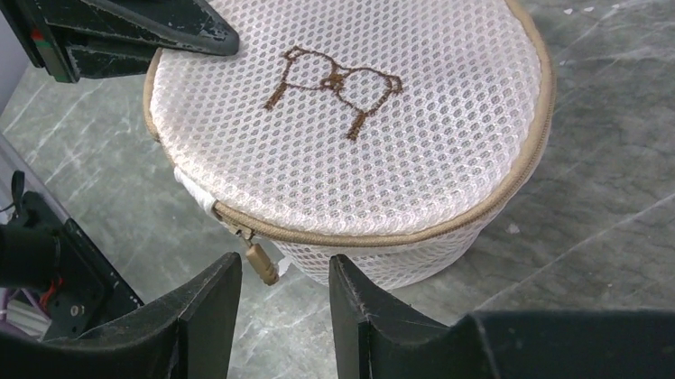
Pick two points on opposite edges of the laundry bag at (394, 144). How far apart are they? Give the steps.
Real size ≈ 14.5 cm
Opposite edges: (161, 144), (545, 144)
Size in pixels = 545 - 161 = 384 px
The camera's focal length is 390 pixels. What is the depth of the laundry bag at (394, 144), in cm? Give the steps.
Depth = focal length * real size / size in pixels = 390 * 14.5 / 384 = 14.7 cm
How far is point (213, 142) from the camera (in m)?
0.155
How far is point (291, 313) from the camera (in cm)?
29.4
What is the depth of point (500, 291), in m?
0.236
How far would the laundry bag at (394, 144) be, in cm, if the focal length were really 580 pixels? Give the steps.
Depth = focal length * real size / size in pixels = 580 * 14.5 / 384 = 21.9 cm
